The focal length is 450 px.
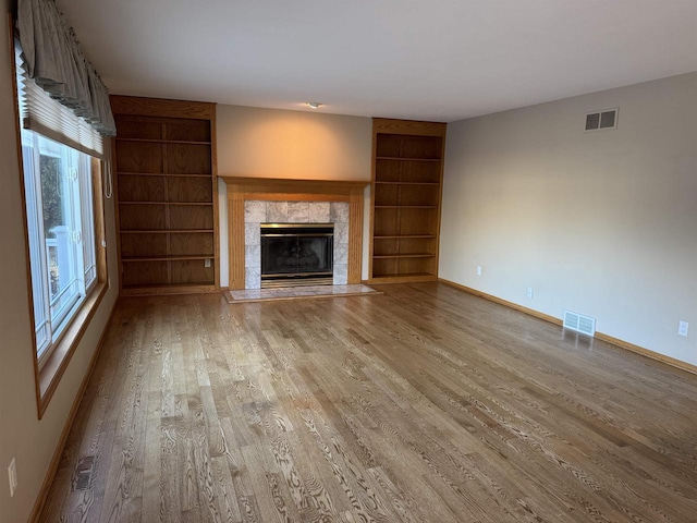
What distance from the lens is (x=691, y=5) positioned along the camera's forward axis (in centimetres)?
236

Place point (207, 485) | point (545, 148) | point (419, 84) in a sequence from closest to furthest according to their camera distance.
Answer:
point (207, 485), point (419, 84), point (545, 148)

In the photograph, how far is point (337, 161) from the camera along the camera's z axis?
636 cm

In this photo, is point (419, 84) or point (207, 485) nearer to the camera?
point (207, 485)

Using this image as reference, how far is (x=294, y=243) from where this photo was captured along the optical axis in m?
6.37

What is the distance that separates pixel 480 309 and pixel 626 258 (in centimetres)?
172

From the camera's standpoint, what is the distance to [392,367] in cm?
358

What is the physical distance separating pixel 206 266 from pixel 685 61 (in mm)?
5483

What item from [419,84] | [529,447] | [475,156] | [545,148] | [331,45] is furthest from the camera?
[475,156]

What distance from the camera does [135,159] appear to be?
563 centimetres

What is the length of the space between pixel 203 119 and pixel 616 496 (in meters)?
5.55

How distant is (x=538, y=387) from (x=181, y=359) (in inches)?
109

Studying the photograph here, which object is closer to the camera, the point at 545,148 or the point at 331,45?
the point at 331,45

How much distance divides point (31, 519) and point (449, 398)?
2.35 metres

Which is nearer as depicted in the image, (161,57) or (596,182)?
(161,57)

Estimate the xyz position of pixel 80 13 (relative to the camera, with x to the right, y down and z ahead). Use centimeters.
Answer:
(-158, -146, 264)

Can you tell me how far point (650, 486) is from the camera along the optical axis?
219 centimetres

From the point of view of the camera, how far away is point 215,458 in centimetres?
231

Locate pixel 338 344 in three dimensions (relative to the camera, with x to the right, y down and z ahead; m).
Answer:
(-0.09, 0.76, 4.07)

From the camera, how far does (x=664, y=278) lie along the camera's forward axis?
12.7 ft

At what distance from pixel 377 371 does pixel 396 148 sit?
171 inches

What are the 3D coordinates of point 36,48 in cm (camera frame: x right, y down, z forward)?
(-135, -92, 193)

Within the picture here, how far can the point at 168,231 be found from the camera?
5695 millimetres
